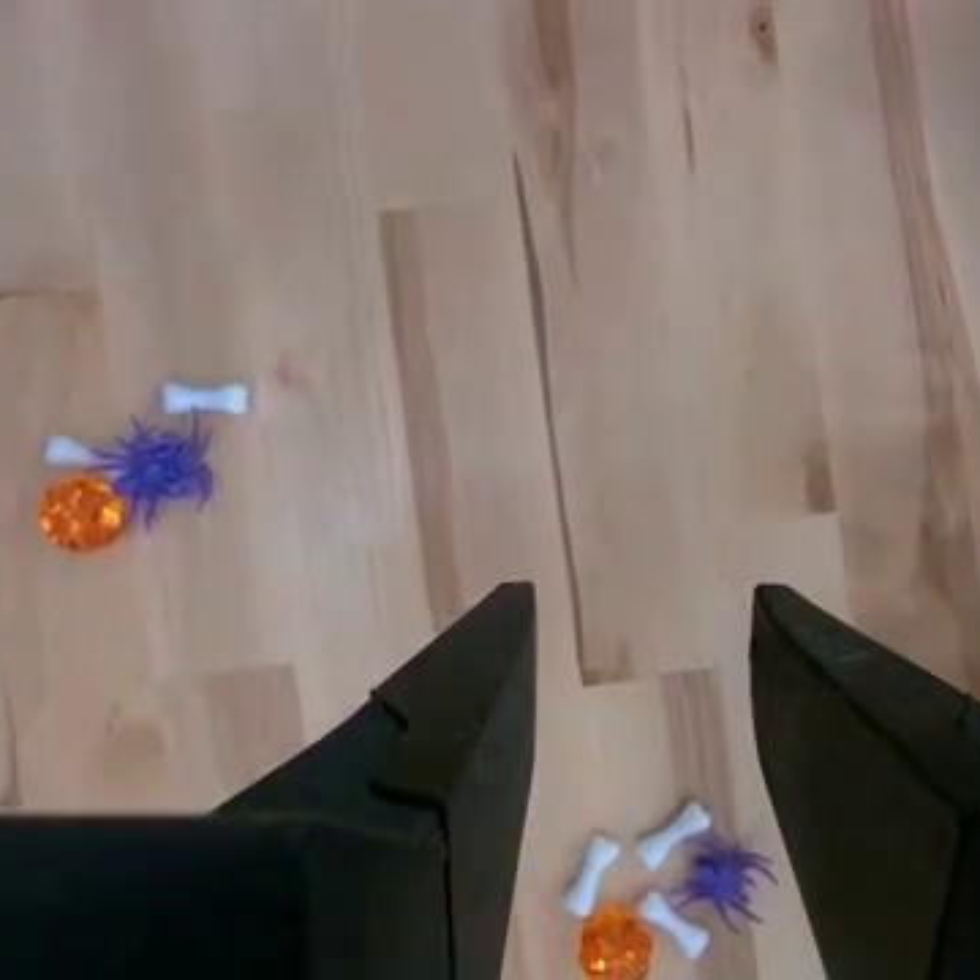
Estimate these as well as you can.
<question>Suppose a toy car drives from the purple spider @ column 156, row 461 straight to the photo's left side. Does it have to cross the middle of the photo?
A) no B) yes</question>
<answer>A)</answer>
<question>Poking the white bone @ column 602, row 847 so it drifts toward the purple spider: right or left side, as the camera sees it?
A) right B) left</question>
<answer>A)</answer>
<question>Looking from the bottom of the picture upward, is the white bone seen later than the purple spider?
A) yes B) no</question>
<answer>B)</answer>
